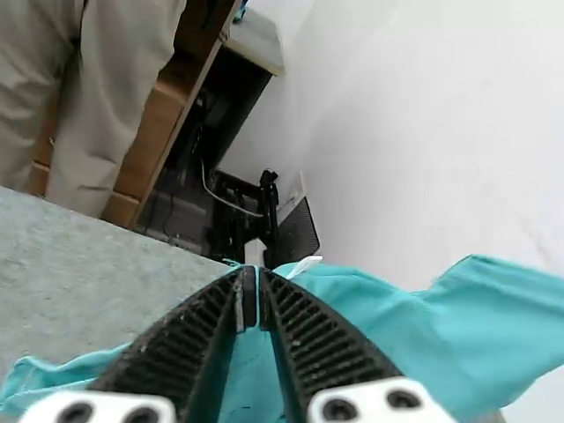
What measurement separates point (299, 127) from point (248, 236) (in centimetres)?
40.1

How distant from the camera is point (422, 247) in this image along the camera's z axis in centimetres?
78.9

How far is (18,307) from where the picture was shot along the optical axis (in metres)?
0.43

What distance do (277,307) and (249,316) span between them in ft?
0.06

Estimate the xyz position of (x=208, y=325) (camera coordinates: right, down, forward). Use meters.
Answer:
(-0.016, 0.030, 0.100)

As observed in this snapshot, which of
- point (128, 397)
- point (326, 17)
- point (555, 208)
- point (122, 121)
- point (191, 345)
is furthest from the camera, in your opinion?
point (326, 17)

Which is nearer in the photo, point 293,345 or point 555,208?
point 293,345

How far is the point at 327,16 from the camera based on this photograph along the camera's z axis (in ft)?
3.83

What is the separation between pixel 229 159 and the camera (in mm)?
1416

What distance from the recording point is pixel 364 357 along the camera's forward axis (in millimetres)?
88

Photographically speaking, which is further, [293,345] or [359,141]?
[359,141]

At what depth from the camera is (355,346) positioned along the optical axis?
0.300 feet

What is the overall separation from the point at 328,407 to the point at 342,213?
963 mm

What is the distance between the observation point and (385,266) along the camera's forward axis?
859 mm

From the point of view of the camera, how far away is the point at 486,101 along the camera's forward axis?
72.8 centimetres

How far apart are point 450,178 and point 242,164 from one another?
2.628ft

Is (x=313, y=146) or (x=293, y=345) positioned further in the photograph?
(x=313, y=146)

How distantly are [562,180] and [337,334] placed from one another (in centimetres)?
65.0

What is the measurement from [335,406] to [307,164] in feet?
3.82

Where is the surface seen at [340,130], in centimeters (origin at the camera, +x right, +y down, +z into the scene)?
(18.9, -20.9, 109.9)

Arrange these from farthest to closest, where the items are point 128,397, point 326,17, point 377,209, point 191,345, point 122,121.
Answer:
1. point 326,17
2. point 377,209
3. point 122,121
4. point 191,345
5. point 128,397

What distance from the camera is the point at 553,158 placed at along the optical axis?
610 mm

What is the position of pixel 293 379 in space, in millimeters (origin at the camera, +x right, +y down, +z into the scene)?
(4, 36, 84)
